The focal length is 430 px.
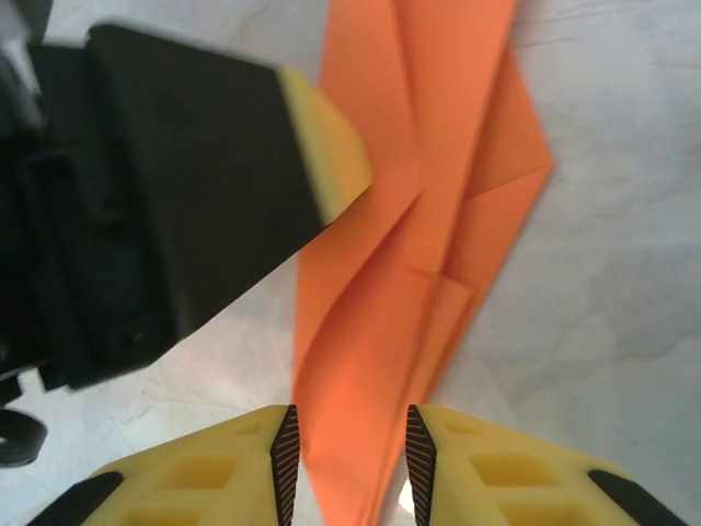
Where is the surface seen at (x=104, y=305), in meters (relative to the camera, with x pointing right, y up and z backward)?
(-0.044, -0.007, -0.078)

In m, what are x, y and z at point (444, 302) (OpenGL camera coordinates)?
(0.028, -0.011, -0.122)

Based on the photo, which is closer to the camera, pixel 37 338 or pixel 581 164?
pixel 37 338

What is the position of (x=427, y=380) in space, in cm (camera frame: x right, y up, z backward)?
(2.4, -3.3, -12.3)

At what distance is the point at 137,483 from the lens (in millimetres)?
61

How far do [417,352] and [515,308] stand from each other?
0.098 feet

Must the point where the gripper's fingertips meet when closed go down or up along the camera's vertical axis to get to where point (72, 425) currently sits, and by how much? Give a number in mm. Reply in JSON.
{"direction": "down", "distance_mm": 56}

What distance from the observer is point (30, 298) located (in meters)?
0.073

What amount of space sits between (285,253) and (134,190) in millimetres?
30

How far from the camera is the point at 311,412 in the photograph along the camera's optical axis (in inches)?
5.58

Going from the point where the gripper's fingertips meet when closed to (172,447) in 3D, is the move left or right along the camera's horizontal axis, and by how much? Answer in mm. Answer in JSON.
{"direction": "left", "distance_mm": 30}

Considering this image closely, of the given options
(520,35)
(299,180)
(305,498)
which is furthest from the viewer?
(305,498)

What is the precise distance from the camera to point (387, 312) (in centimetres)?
13.0

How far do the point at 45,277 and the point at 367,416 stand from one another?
94 millimetres

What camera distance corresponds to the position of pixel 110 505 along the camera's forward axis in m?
0.056

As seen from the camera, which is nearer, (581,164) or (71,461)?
(581,164)

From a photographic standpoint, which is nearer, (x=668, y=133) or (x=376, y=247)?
(x=668, y=133)

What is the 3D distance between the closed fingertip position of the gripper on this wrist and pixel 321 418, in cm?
5.1

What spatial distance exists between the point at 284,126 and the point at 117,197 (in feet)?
0.115

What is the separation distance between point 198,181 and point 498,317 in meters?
0.083

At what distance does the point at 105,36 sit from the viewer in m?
0.077

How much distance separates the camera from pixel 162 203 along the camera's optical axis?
0.076m

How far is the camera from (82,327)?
0.246 ft

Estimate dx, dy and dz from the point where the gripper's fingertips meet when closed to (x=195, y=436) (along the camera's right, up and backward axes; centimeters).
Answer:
(-2.8, 0.5, 1.8)

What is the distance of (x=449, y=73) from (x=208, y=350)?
0.453 ft

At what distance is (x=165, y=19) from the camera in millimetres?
213

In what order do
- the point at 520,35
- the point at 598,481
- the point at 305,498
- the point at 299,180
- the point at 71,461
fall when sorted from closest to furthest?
1. the point at 598,481
2. the point at 299,180
3. the point at 520,35
4. the point at 305,498
5. the point at 71,461
